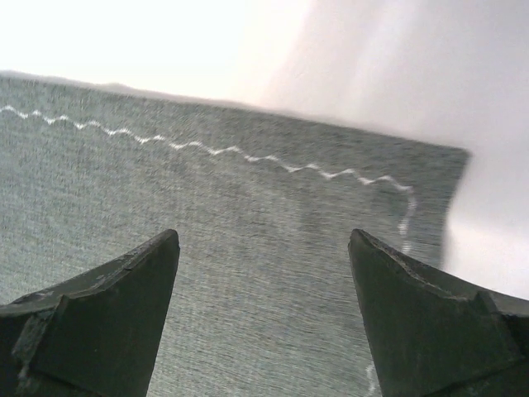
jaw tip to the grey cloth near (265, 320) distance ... 7.3 cm.
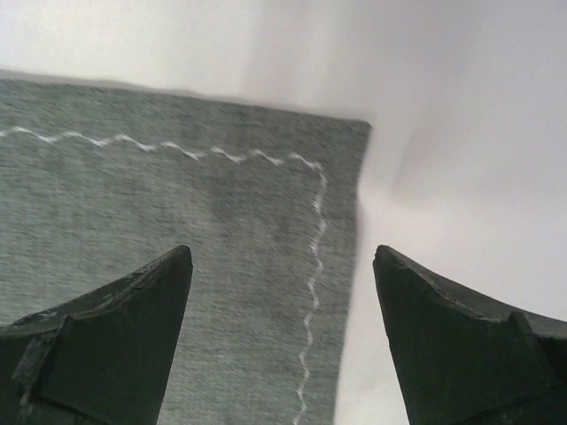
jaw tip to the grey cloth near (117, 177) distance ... 8.8 cm.
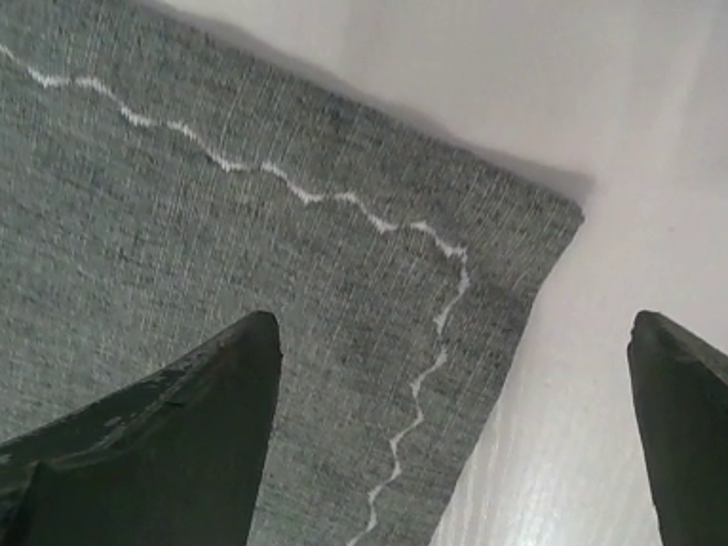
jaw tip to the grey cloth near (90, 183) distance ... 9.7 cm.
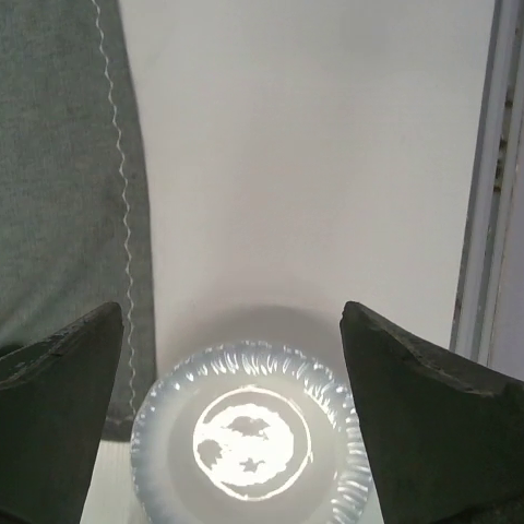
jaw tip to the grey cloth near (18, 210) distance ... 32.3 cm.
